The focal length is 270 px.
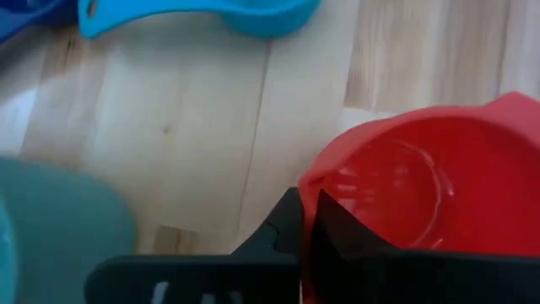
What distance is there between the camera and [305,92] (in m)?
0.15

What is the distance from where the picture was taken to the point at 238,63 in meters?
0.15

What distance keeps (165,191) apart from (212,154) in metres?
0.03

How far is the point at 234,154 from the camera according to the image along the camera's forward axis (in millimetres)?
147

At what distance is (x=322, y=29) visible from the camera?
0.495 ft

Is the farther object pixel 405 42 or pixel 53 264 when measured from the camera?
pixel 405 42

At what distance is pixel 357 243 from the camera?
0.06m

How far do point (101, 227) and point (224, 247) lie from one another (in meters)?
0.06

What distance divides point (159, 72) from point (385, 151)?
12.8 cm

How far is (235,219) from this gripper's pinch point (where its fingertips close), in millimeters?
47

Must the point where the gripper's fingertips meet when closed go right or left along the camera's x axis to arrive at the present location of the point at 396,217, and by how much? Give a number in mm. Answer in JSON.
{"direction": "right", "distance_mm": 48}

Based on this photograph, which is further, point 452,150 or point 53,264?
point 452,150

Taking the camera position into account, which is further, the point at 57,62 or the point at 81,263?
the point at 57,62

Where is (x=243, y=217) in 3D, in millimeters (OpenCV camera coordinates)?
(-15, 33, 142)

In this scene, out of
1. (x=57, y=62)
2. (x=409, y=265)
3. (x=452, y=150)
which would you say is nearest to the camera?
(x=409, y=265)

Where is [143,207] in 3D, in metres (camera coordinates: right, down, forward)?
(-0.069, 0.029, 0.147)

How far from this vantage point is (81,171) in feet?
0.50

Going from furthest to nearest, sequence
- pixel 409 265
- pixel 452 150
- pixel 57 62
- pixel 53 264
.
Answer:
pixel 57 62 → pixel 452 150 → pixel 53 264 → pixel 409 265

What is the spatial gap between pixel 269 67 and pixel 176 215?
9.4cm

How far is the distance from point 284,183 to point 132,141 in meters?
0.09

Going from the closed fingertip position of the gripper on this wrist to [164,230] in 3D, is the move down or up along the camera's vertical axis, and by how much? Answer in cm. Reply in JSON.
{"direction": "down", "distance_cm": 2.2}

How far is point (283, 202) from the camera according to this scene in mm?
91

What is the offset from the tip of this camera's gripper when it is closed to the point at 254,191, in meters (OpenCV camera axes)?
(-0.020, 0.001, 0.034)

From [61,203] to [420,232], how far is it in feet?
0.50

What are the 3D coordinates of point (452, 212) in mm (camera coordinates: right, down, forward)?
(84, 27, 126)

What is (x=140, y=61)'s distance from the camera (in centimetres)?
15.8

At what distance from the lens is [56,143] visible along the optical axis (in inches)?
6.12
